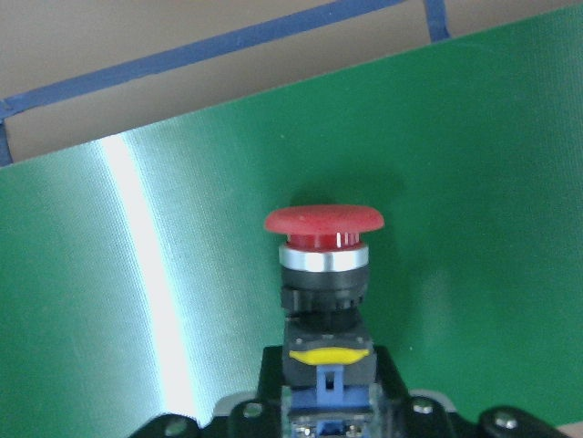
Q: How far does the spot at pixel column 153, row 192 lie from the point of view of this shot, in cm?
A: 16.4 centimeters
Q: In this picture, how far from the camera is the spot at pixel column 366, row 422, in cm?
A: 12.7 centimeters
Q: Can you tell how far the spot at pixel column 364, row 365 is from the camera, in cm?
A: 12.9 centimeters
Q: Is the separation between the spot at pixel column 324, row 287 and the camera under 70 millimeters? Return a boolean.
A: false
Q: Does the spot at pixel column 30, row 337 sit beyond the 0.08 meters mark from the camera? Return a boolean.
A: true
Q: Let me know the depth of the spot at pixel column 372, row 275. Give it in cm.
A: 16.3 centimeters
